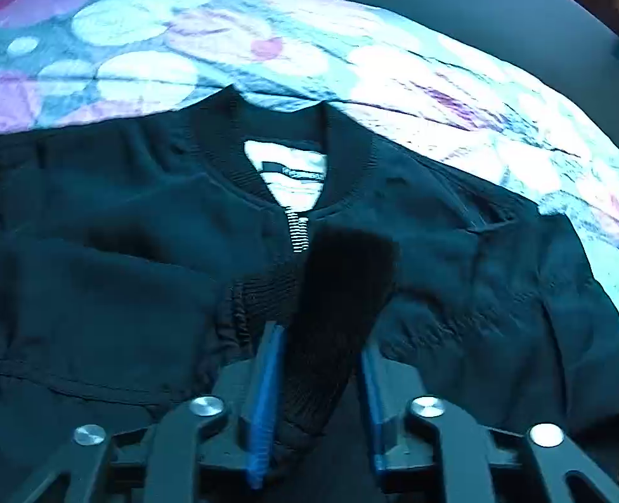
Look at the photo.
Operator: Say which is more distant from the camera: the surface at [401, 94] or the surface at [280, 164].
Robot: surface at [401, 94]
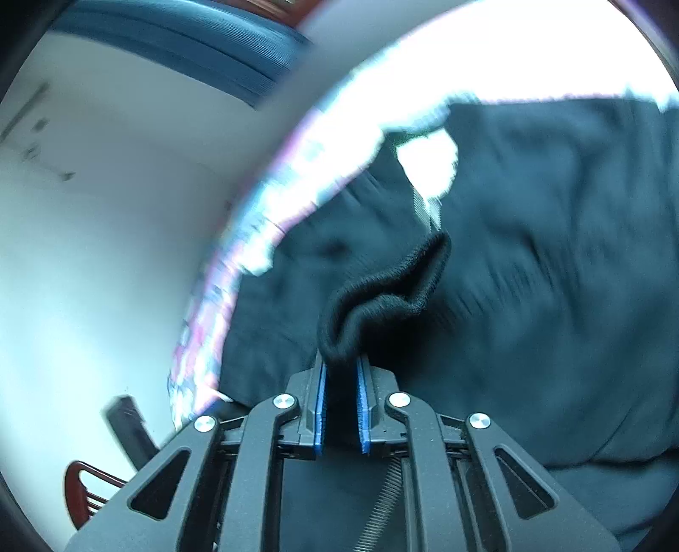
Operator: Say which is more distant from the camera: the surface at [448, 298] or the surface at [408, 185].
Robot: surface at [408, 185]
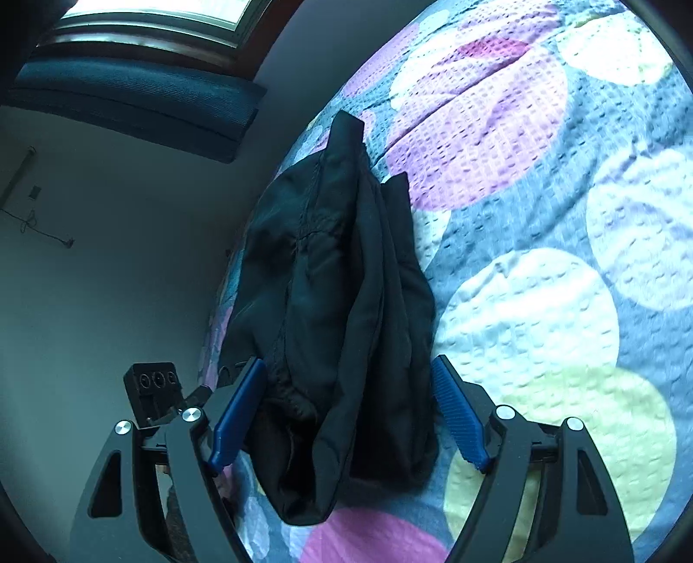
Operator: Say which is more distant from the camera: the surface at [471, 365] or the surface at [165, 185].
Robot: surface at [165, 185]
